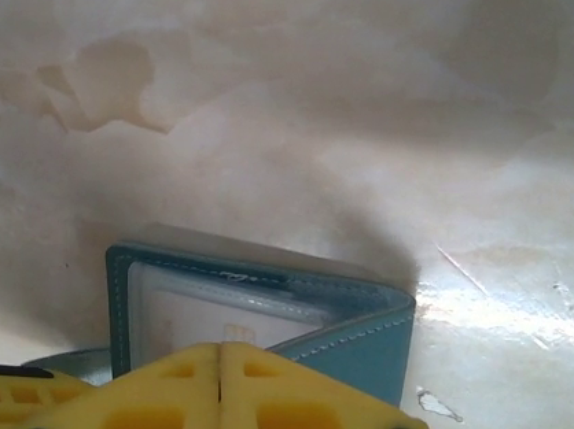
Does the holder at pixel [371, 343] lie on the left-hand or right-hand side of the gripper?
right

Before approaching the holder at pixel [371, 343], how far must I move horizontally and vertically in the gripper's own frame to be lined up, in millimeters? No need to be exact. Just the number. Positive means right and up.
36, -22

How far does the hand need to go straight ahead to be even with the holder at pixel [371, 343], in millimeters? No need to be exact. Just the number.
28

